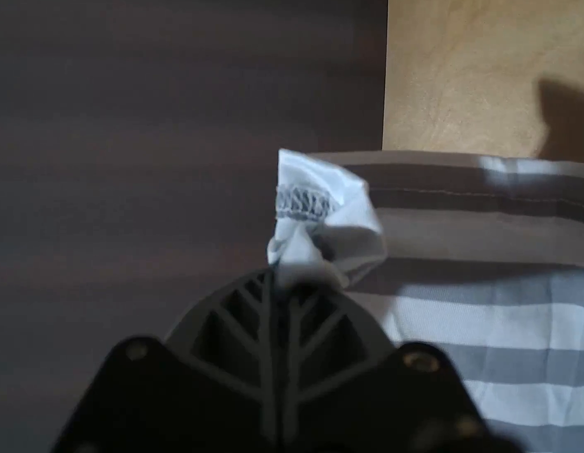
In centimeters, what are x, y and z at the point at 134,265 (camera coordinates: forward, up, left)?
(76.9, -7.9, 30.1)

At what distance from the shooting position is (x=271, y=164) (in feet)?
2.703

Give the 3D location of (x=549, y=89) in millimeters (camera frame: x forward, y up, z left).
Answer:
(181, 64, -127)

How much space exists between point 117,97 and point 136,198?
0.187 m

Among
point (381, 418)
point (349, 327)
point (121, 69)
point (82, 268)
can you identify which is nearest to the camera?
point (381, 418)

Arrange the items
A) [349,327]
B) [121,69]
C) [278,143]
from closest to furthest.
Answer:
[349,327] < [121,69] < [278,143]

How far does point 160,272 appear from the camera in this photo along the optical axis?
79.4 centimetres

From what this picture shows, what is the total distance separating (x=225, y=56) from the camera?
0.721 meters

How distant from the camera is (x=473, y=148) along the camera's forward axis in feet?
0.754

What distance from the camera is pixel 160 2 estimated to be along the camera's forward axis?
0.646 metres

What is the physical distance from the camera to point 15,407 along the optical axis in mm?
752

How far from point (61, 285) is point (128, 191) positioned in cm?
21.4

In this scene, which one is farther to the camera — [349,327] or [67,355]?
[67,355]

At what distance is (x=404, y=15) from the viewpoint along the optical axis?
270 mm

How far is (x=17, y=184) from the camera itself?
645 mm

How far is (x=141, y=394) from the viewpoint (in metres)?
0.070

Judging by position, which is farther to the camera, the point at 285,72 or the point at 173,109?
the point at 285,72

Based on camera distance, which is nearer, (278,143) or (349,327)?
(349,327)

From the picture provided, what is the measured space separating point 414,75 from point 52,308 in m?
0.753

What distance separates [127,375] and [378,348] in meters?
0.049

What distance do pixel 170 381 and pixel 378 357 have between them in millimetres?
40

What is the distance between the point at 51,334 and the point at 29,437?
256 mm

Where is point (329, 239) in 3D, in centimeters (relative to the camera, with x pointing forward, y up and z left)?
(12.9, -0.4, -1.2)
